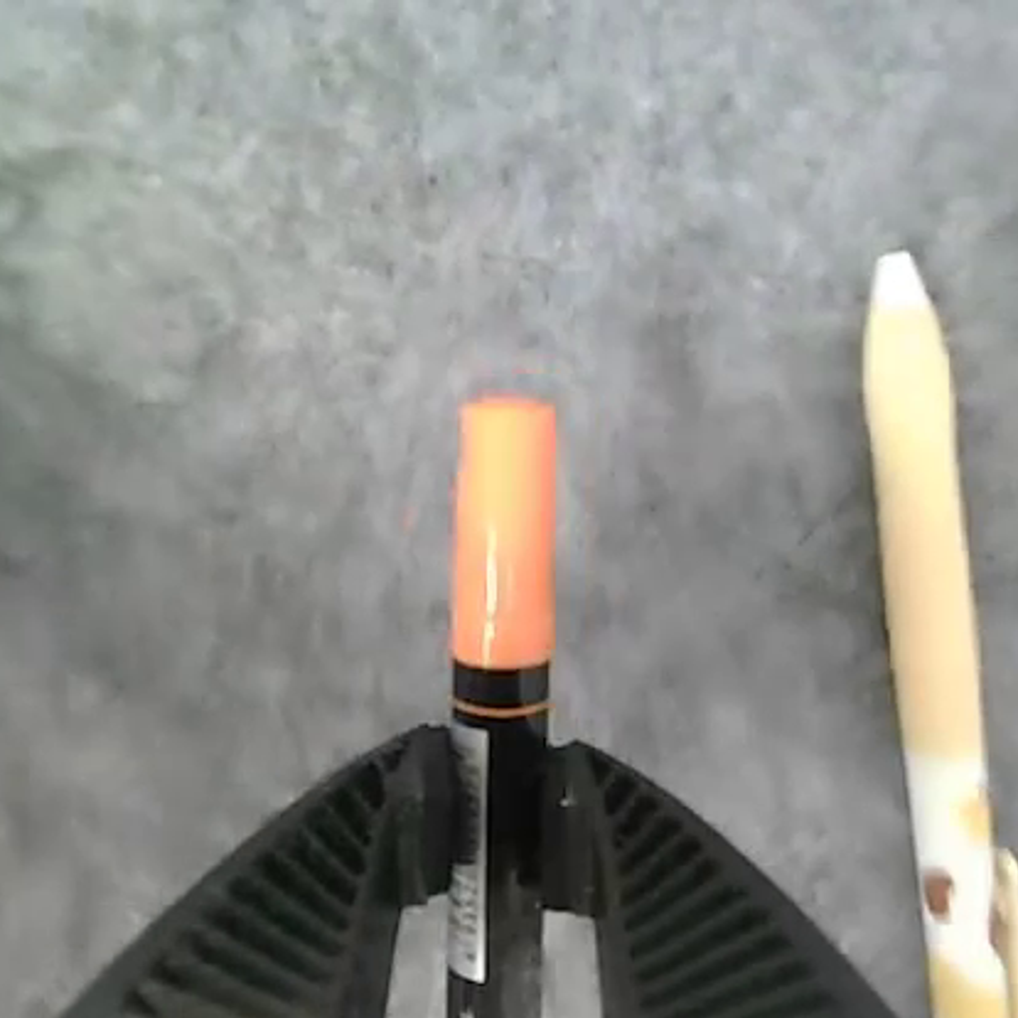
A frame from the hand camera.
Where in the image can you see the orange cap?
column 505, row 529
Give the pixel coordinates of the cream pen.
column 933, row 640
